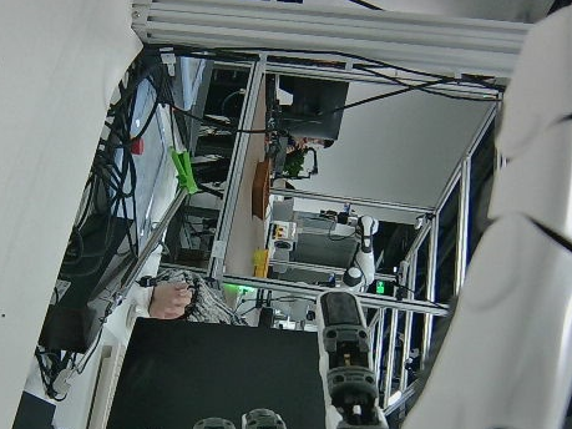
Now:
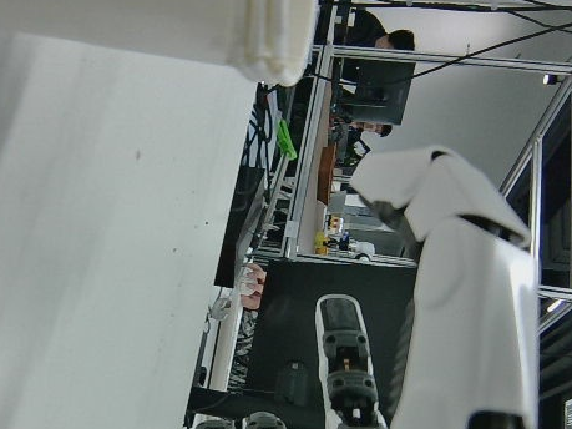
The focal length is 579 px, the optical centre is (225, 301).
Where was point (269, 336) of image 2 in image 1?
[130, 399]
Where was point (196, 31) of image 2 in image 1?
out of view
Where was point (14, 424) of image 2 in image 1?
out of view
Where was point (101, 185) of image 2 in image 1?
out of view
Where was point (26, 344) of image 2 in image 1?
out of view
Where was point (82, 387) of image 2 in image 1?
out of view
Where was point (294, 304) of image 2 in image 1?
[157, 367]
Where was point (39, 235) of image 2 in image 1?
out of view
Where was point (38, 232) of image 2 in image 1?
out of view
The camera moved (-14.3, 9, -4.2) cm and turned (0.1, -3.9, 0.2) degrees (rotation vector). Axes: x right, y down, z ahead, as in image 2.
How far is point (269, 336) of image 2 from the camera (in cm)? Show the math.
Same point in image 1: (130, 399)
Lens distortion: small
With the camera's turn undone = (130, 399) rotated by (-0.1, 3.9, -0.2) degrees = (170, 399)
Parallax in x = 170 - 269 = -99 px
Pixels from centre = 170 - 225 = -55 px
Depth = (focal length · move right - pixels from centre · move ahead) / parallax = (579 · (-14.3) - (-55) · (-4.2)) / (-99) = (-8279.7 - 231) / (-99) = -8510.7 / (-99) = 86.0 cm
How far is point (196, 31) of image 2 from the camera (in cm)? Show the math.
Same point in image 1: out of view, so can't triangulate
Depth ≈ 17.6 cm
